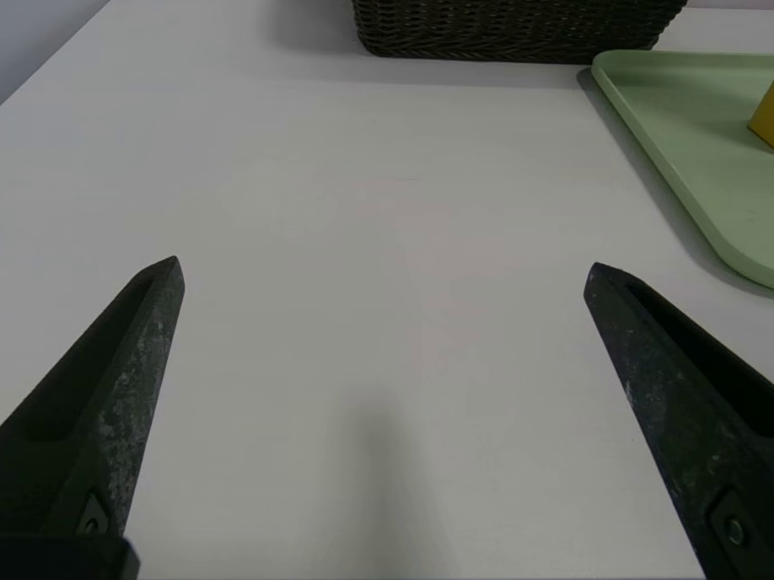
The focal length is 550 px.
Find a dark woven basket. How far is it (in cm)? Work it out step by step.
Location: (530, 24)
Opposite edges: (357, 24), (667, 24)
Size in pixels = 667 − 357 = 310 px
Real size ≈ 23.6 cm
Distance = focal length × real size ÷ size in pixels = 550 × 23.6 ÷ 310 = 41.9 cm
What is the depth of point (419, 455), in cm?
19.0
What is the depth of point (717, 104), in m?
0.386
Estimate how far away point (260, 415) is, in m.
0.200
